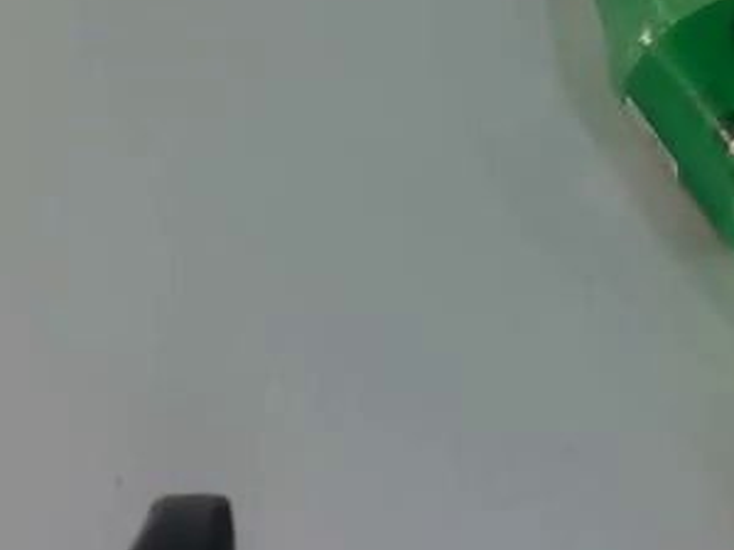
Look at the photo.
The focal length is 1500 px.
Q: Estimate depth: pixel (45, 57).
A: I'd estimate 55.0 centimetres.
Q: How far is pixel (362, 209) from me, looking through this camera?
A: Depth: 52.3 centimetres.
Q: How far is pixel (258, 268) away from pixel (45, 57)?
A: It's about 12.2 centimetres.
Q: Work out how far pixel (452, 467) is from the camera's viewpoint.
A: Approximately 47.6 centimetres.
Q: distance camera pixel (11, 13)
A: It's 56.0 centimetres away.
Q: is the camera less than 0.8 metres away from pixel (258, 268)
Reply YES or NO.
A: YES.
